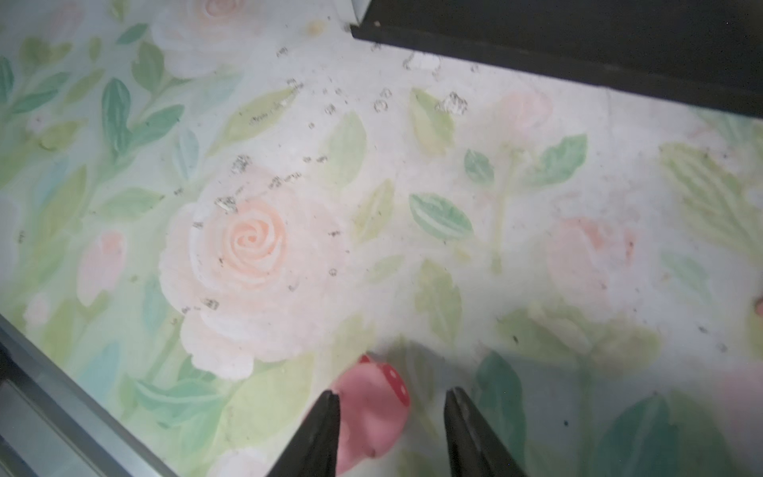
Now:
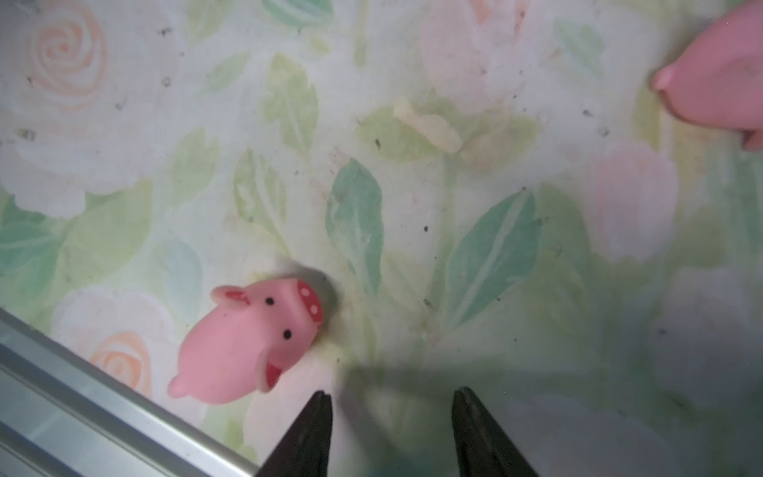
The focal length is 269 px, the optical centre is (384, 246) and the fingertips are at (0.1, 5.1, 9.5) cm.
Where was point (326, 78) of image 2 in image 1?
[467, 281]
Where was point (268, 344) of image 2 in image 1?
out of view
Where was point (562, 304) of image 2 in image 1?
out of view
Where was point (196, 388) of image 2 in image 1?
out of view
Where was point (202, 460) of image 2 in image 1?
out of view
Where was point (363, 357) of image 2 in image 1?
out of view
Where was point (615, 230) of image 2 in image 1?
[752, 443]
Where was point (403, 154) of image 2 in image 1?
[539, 351]
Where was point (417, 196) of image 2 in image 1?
[555, 391]
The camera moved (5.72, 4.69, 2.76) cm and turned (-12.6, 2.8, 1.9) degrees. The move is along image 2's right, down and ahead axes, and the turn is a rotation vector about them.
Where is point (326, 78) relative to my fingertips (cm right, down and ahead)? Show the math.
Same point in image 1: (467, 281)
Lens distortion: small, but non-square pixels can throw off triangulation
Depth ≈ 10.5 cm
Right of the camera ≈ -2.3 cm
Down from the camera ≈ -6.1 cm
Offset = (right, down, depth) - fingertips = (-2.3, -6.1, 10.5) - (0.1, 5.1, 9.5) = (-2.4, -11.2, 1.0) cm
Is that point where the fingertips would close? no
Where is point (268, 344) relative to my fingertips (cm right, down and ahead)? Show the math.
Same point in image 1: out of view, so can't triangulate
Depth ≈ 8.3 cm
Right of the camera ≈ -3.6 cm
Down from the camera ≈ 2.8 cm
Offset = (right, down, depth) - fingertips = (-3.6, 2.8, 8.3) - (0.1, 5.1, 9.5) = (-3.7, -2.3, -1.2) cm
Is that point where the fingertips would close? no
